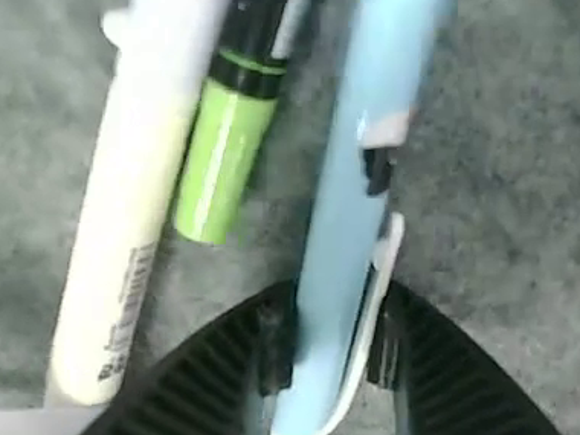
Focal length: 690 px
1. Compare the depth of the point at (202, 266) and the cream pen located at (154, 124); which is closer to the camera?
The cream pen located at (154, 124), I think.
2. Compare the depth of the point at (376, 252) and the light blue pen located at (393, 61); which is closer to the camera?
The light blue pen located at (393, 61), I think.
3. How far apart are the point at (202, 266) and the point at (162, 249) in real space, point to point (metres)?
~0.007 m
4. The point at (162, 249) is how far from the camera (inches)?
4.7 in.
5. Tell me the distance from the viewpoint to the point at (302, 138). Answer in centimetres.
10.9 cm, roughly.
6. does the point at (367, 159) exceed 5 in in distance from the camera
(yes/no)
No
